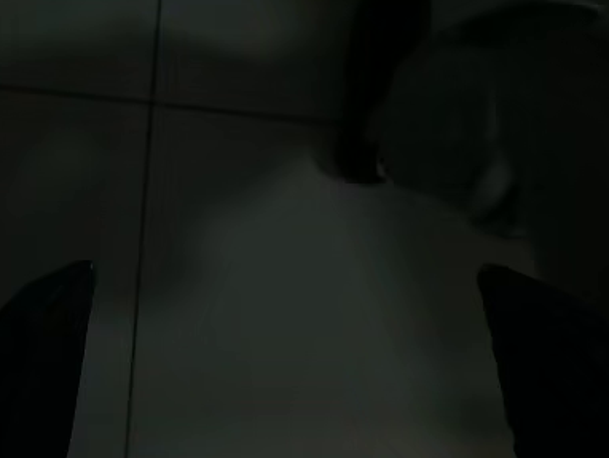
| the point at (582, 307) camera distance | 3.7 in |
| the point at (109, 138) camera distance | 21.8 in |
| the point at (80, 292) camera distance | 4.0 in |
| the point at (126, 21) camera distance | 20.7 in |
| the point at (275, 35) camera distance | 21.5 in |
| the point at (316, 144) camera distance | 22.7 in |
